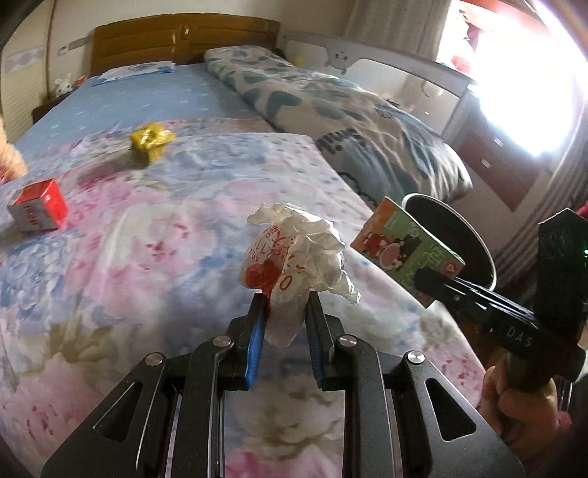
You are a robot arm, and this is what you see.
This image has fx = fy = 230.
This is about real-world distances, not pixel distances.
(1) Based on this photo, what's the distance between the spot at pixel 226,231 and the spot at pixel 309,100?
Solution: ~56.6 centimeters.
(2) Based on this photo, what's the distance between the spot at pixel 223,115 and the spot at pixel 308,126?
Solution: ~32.3 centimeters.
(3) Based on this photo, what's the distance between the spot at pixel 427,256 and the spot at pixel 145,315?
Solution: ~21.0 centimeters.
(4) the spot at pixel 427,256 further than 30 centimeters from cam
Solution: No.
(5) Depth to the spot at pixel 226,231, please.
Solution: ~20.7 centimeters.
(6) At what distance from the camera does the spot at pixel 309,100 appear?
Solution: ~57.6 centimeters.
